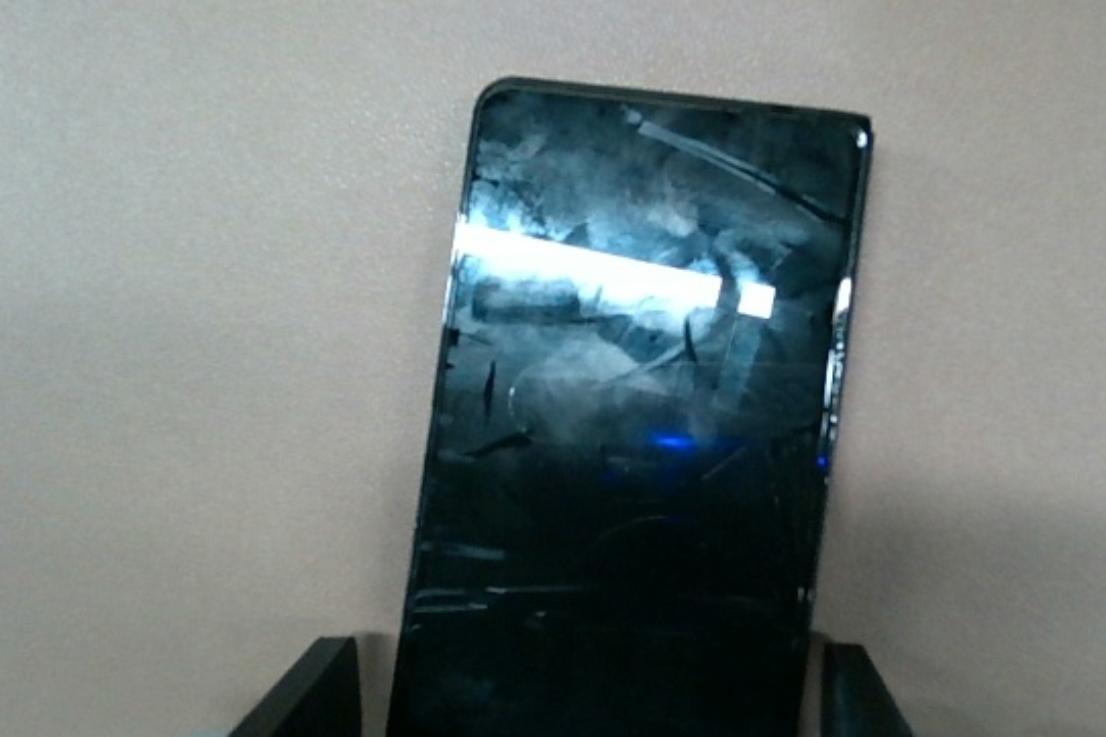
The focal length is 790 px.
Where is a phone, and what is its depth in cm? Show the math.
Location: (633, 495)
Opposite edges: (424, 461), (823, 515)
Size in pixels = √((823 - 424)² + (515 - 461)²) = 403 px
Real size ≈ 7.1 cm
Depth = focal length × real size / size in pixels = 790 × 7.1 / 403 = 13.9 cm
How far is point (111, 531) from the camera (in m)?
0.156
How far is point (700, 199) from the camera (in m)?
0.140
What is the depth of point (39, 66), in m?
0.157
